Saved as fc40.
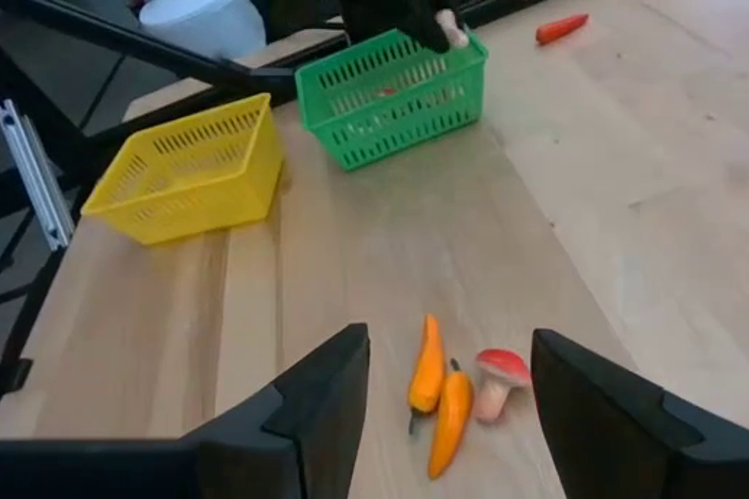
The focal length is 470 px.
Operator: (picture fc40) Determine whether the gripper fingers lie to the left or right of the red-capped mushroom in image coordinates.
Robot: left
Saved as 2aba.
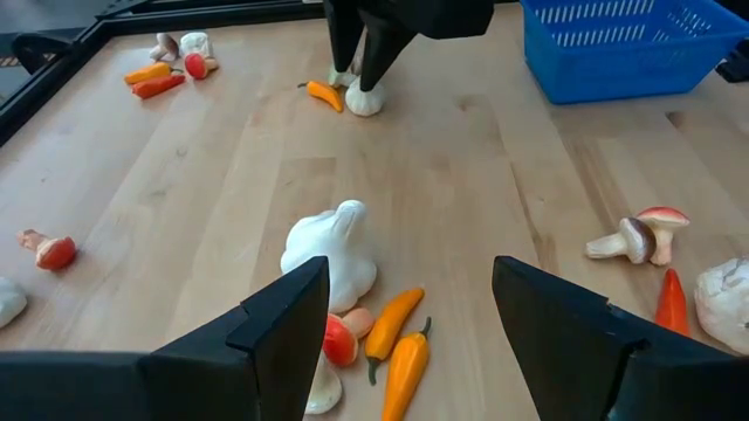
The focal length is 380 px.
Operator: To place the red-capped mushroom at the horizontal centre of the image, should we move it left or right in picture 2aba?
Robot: right
